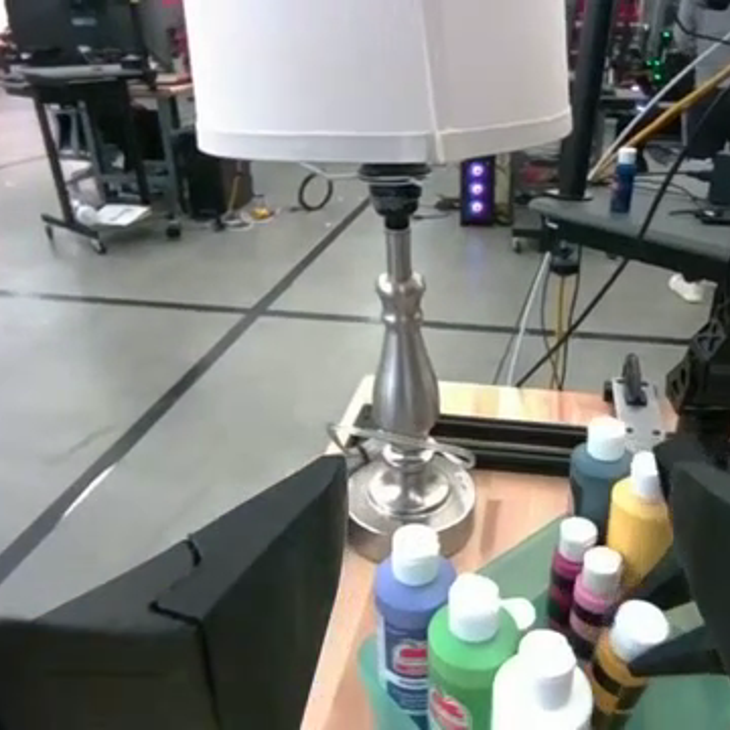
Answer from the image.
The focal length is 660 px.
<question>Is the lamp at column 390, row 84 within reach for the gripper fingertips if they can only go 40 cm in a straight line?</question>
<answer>Yes.</answer>
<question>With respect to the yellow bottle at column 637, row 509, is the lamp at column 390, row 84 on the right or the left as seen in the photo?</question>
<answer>Left.</answer>
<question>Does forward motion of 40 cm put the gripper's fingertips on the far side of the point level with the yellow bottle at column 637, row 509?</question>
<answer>Yes.</answer>
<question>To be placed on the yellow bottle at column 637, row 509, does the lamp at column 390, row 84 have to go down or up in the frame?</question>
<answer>Down.</answer>
